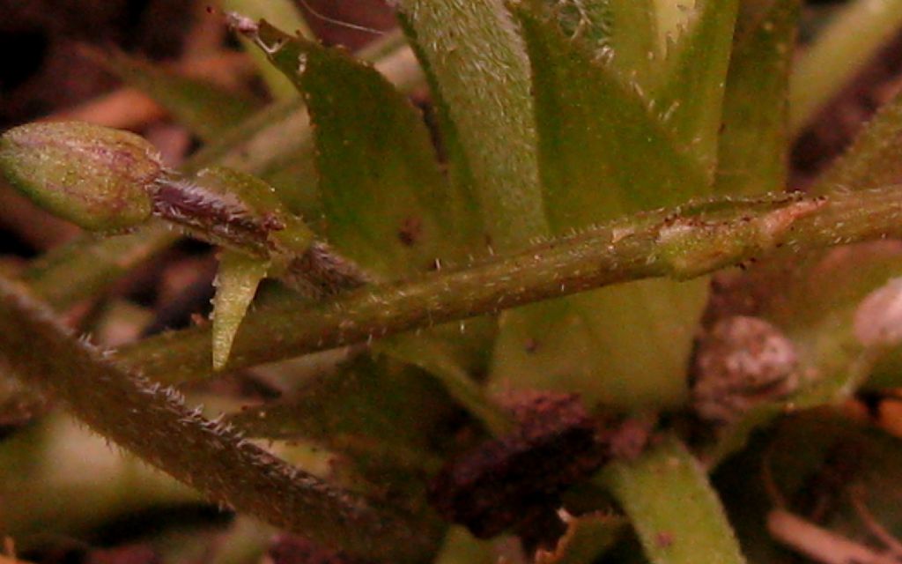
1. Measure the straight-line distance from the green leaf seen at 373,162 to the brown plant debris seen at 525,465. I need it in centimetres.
1.4
